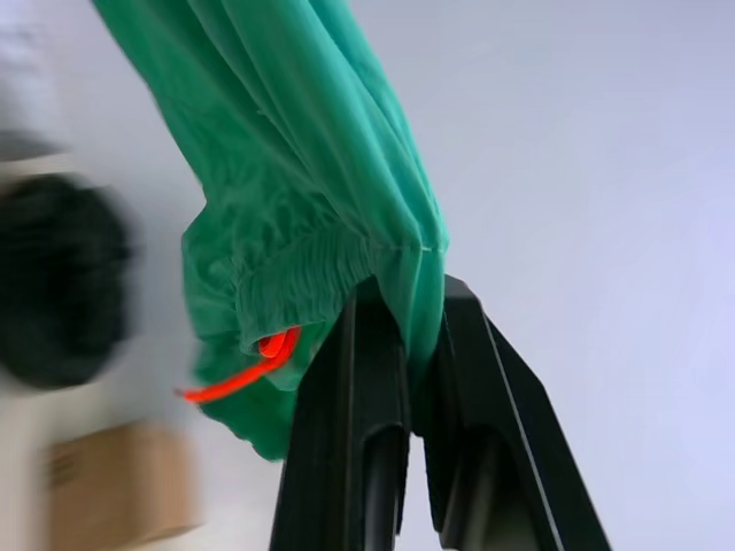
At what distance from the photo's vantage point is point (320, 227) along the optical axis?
120 mm

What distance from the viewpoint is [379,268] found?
0.072m

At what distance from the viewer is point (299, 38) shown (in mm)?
71

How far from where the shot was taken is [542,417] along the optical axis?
0.204 ft

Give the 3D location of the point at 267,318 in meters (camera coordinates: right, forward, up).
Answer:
(-0.032, 0.145, -0.014)

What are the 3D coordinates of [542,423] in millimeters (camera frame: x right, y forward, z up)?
(24, 62, -20)

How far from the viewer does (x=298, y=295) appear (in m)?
0.130

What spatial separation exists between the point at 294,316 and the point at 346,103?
0.075 m

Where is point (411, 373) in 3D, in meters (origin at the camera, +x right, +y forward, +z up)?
(0.007, 0.066, -0.014)

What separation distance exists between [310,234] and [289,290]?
0.020 m

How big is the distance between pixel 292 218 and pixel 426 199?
0.217 feet

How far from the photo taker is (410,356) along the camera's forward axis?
6.6 cm

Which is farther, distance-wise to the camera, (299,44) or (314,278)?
(314,278)

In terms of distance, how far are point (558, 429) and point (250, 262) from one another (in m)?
0.115

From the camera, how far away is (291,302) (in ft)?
0.438

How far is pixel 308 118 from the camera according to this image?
0.244ft

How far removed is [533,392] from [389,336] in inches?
0.85

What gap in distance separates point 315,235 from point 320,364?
64 mm

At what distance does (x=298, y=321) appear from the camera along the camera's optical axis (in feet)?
0.436
